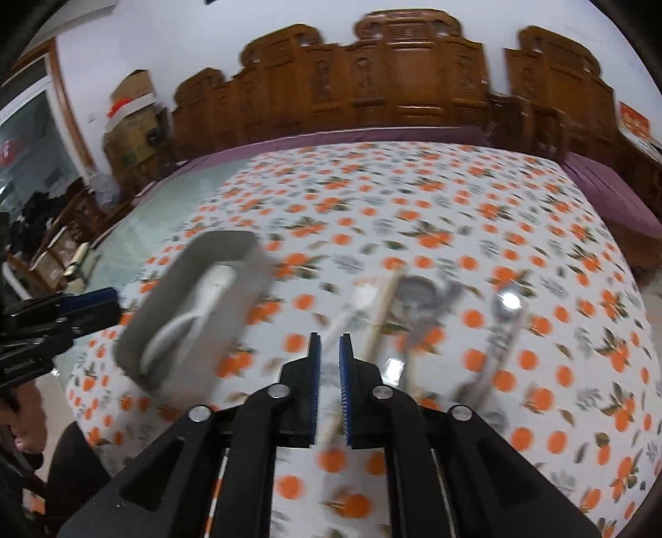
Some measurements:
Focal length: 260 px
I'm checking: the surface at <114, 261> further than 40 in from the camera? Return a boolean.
False
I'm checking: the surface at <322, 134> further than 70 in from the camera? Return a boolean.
False
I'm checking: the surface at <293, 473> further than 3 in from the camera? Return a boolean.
True
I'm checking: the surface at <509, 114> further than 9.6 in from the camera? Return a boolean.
True
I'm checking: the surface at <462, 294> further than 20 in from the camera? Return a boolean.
False
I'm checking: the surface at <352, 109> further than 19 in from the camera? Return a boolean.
True
